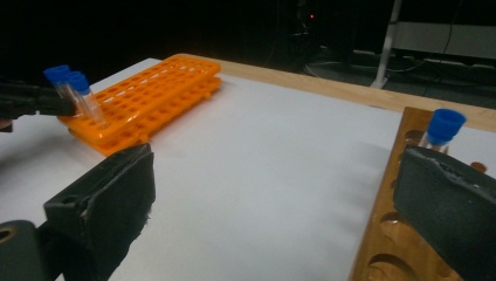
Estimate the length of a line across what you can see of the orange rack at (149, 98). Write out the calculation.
Actual size: about 23.9 cm
Edges: (79, 137), (219, 70)
Size in the image = sqrt((219 - 79)^2 + (137 - 70)^2) = 155 px
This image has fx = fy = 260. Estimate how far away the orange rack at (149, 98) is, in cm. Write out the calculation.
Depth = focal length * actual size / size in the image = 260 * 23.9 / 155 = 40.1 cm
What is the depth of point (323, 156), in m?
0.313
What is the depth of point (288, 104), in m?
0.413
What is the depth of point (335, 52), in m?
1.794
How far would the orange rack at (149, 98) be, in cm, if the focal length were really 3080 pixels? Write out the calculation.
Depth = focal length * actual size / size in the image = 3080 * 23.9 / 155 = 474.9 cm
